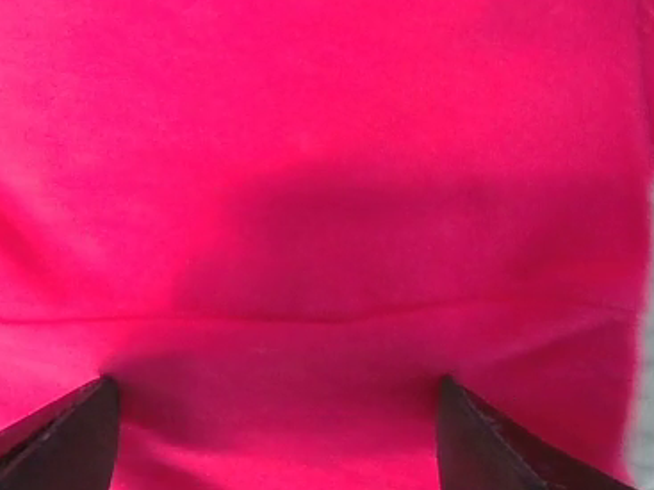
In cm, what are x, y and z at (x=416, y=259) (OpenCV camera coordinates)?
(1.7, 0.3, 13.6)

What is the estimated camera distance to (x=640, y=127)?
12.6cm

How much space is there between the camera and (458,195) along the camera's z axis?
0.131m

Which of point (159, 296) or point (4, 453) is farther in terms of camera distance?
point (159, 296)

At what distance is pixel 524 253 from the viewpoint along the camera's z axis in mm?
134

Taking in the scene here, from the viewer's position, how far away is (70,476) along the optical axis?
113 millimetres

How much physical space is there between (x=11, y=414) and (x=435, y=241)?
0.331 ft

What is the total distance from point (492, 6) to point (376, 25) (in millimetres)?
19

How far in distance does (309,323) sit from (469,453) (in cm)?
4.2

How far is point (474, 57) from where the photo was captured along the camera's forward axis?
4.82 inches

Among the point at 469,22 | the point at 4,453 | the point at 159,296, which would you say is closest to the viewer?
the point at 4,453

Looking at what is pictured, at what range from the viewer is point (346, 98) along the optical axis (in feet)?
0.412

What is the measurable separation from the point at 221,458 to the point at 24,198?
7.0 centimetres

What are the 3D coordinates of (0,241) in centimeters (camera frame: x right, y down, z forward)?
(-6.4, -0.1, 13.6)

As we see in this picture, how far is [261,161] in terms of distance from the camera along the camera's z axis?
130 millimetres

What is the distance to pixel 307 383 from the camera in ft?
0.481

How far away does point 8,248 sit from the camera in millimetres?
137

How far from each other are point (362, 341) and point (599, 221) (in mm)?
50

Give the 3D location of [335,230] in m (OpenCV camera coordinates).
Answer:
(0.002, -0.002, 0.134)

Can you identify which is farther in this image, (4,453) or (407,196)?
(407,196)

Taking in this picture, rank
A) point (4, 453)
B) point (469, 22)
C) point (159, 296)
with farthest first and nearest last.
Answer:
point (159, 296)
point (469, 22)
point (4, 453)

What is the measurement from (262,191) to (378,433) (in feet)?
0.195
